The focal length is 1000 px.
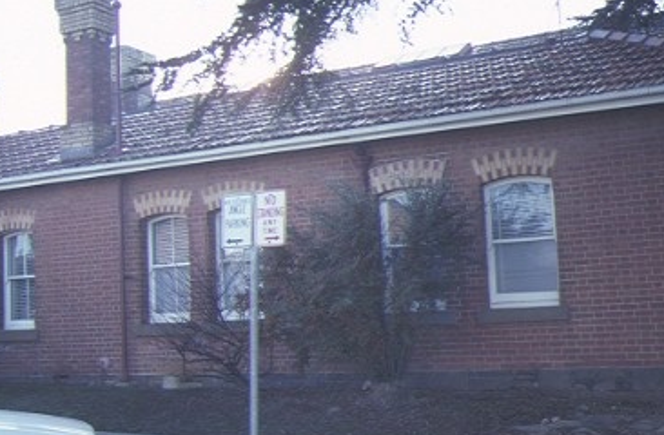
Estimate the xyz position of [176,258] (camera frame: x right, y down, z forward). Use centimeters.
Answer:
(-250, 66, 1607)

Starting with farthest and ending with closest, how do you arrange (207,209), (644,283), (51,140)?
(51,140), (207,209), (644,283)

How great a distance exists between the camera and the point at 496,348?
13.2 m

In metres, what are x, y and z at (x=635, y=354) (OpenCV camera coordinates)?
(3.71, 1.67, 12.37)

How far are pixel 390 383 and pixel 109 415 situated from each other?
397 centimetres

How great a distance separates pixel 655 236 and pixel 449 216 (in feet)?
8.25

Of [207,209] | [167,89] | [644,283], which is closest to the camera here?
[167,89]

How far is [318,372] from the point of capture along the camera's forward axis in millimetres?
14409

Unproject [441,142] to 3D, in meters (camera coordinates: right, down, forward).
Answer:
(1.50, -1.03, 13.83)

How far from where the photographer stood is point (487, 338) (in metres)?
13.3

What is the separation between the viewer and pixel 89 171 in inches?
645

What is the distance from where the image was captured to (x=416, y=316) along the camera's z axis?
1269cm

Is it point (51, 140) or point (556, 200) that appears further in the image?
point (51, 140)

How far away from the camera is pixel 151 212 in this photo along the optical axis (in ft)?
53.0

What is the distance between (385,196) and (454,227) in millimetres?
1685

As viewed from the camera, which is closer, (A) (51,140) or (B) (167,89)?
(B) (167,89)

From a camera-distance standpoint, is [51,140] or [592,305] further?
[51,140]

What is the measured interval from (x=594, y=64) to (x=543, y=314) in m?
3.51

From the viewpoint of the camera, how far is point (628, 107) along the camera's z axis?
12.6 meters

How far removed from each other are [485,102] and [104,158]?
21.7ft

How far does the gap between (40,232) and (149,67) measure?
901 cm

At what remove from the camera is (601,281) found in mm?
12675

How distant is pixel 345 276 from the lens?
487 inches
